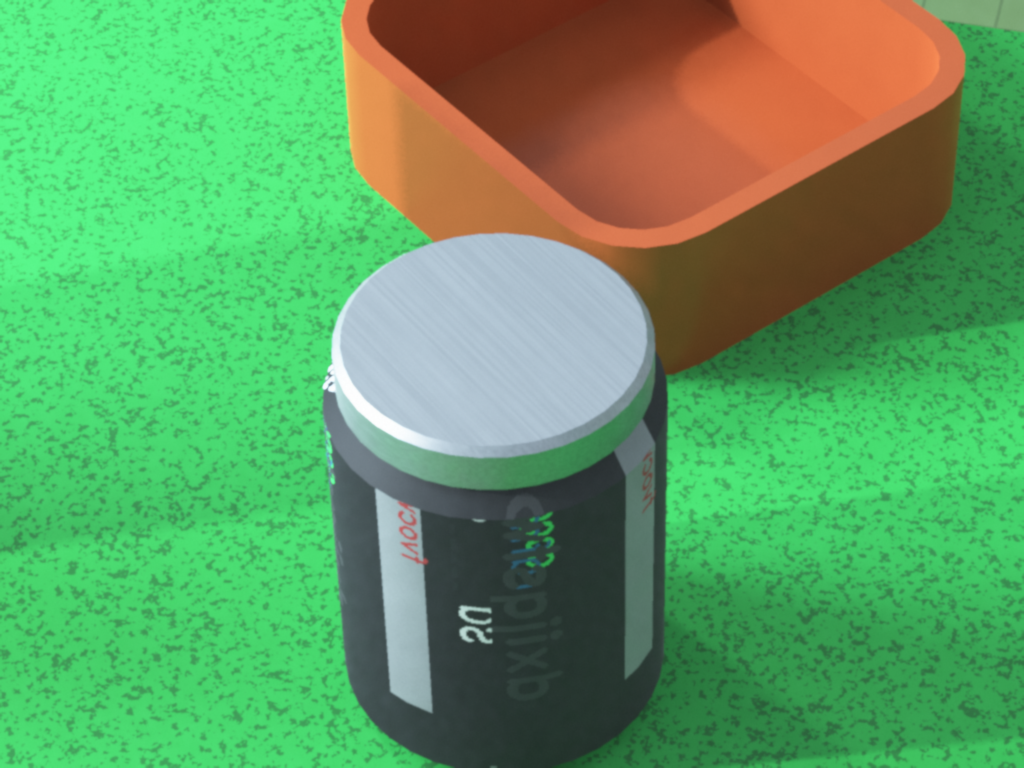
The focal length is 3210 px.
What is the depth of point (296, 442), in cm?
93.8
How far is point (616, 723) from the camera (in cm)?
84.5
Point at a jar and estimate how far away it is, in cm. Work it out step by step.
Position in the image: (499, 500)
Edge pixels: (331, 501), (666, 501)
Span in pixels = 666 − 331 = 335 px
Physical span ≈ 8.5 cm
Depth = focal length × physical span / span in pixels = 3210 × 8.5 / 335 = 81.4 cm
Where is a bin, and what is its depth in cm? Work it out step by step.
Position in the image: (666, 140)
Edge pixels: (372, 187), (952, 187)
Span in pixels = 952 − 372 = 580 px
Physical span ≈ 18.1 cm
Depth = focal length × physical span / span in pixels = 3210 × 18.1 / 580 = 100.2 cm
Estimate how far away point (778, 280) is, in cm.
95.9
